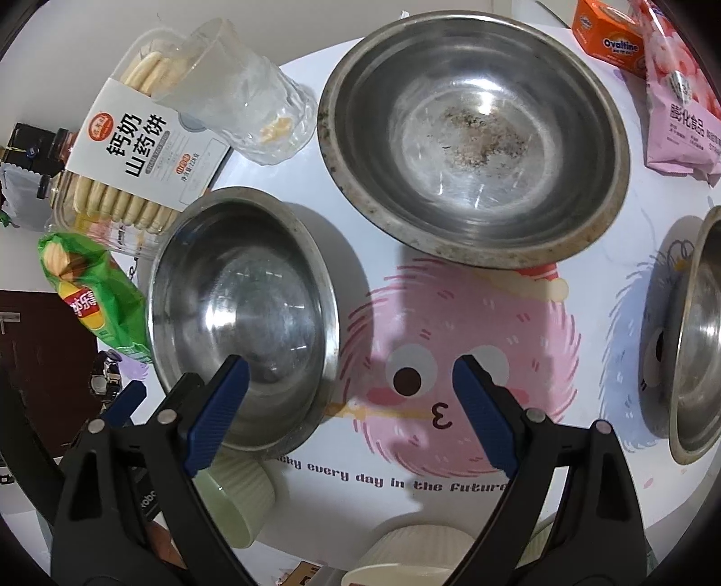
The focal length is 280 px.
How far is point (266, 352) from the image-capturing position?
0.207 metres

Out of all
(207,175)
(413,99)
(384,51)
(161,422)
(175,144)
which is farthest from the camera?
(207,175)

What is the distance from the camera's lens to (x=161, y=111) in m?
0.162

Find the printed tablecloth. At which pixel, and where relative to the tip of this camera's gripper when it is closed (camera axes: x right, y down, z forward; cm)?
(450, 469), offset (7.0, 9.4, 2.3)

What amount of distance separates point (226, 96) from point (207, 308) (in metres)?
0.172

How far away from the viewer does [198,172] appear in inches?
8.71

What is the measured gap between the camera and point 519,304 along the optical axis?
14.6 cm

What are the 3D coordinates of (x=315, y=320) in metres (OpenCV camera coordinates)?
(-0.023, 0.026, 0.192)

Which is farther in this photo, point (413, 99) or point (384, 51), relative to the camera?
point (413, 99)

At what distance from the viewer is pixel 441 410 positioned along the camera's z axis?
159mm

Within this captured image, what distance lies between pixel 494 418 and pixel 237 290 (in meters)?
0.206

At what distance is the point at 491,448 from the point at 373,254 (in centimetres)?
13.6

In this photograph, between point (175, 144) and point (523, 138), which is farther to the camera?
point (175, 144)

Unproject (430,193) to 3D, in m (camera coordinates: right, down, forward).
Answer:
(0.053, -0.058, 0.168)

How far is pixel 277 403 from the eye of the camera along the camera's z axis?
0.630 feet

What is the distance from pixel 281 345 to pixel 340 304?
0.187ft

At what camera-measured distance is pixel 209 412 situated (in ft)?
0.236

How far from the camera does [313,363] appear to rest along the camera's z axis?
0.621 ft
